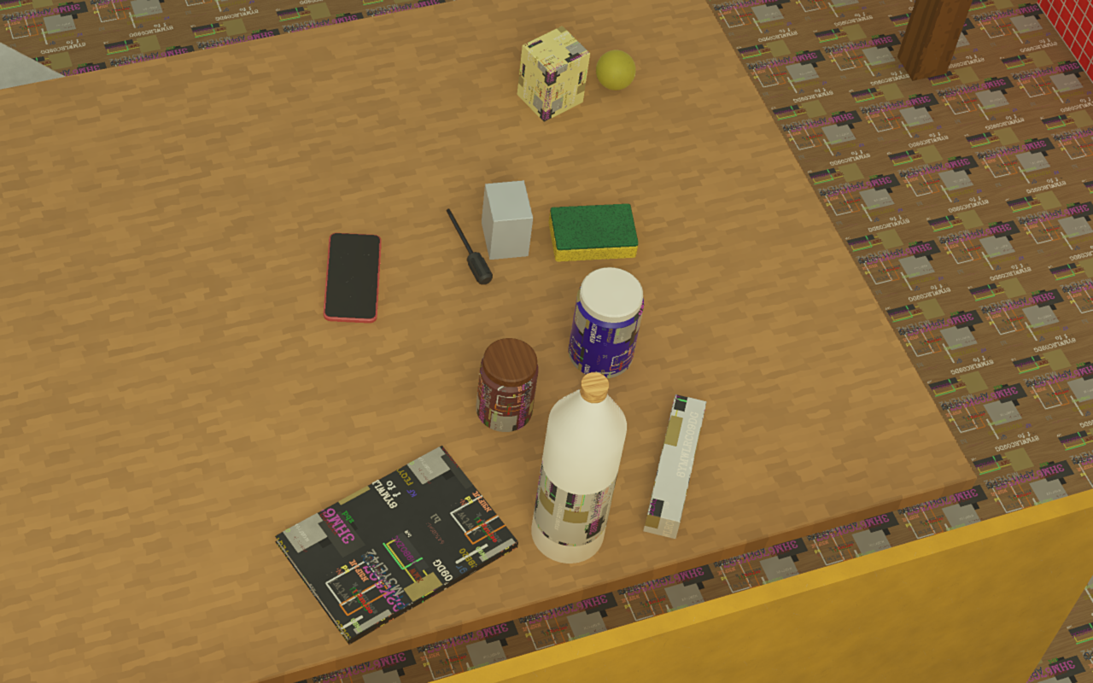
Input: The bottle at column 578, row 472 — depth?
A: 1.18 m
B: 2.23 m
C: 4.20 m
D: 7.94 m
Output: B
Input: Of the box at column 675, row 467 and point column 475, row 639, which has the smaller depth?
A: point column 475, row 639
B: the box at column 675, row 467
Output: B
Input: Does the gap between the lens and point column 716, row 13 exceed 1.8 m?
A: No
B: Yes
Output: B
